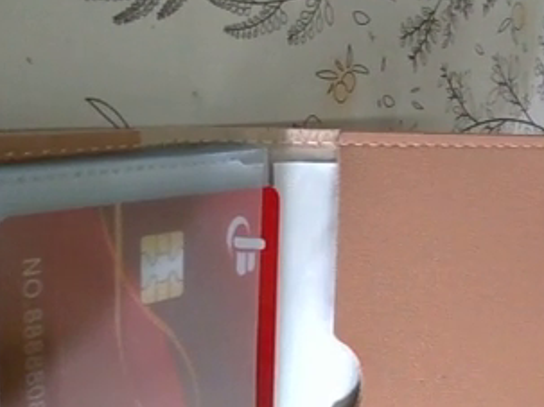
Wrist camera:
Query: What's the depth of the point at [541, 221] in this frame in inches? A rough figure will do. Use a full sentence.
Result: The point at [541, 221] appears at a camera distance of 6 in.
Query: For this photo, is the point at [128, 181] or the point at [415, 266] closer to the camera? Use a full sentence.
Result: For the point at [128, 181] versus the point at [415, 266], closer to the camera is the point at [128, 181].
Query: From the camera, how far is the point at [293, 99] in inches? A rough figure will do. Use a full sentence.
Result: Measured from the camera, the point at [293, 99] is 6 in away.
